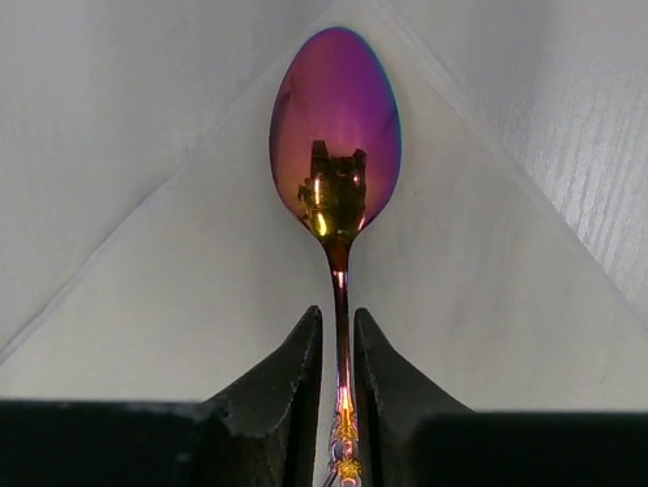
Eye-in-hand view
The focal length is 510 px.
How much distance lies between the spot at (219,340) and the spot at (609,135), point to point? [mm] 130 mm
For this image, determine the depth of the spot at (71,54). [mm] 147 mm
Would you say the spot at (335,329) lies more than 90 mm from where the camera is? yes
